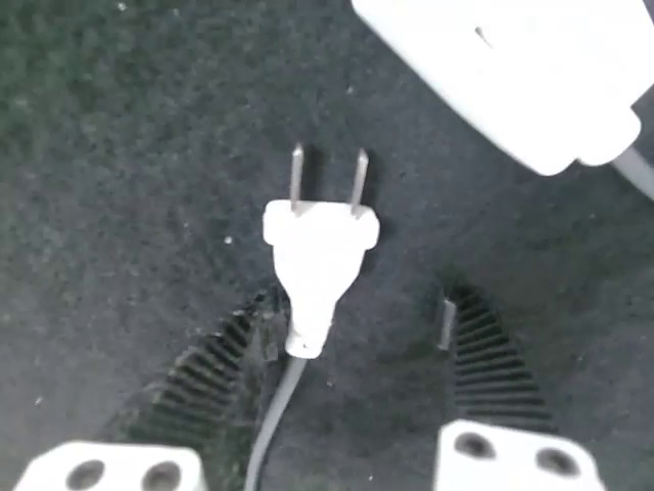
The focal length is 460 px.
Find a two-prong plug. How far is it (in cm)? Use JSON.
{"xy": [319, 251], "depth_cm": 10.2}
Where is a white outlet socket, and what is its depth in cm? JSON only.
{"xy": [511, 72], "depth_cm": 7.6}
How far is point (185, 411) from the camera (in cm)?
8.2
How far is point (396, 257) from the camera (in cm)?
11.0
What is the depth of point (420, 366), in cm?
12.5
